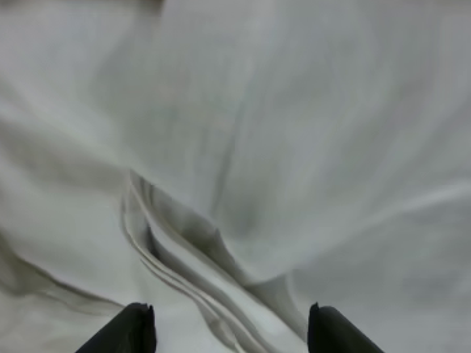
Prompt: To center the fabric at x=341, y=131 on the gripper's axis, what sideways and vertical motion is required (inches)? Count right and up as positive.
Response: (+1.3, +1.2)

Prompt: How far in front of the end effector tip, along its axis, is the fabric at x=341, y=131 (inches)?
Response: 1.8

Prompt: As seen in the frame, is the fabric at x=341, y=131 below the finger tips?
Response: no

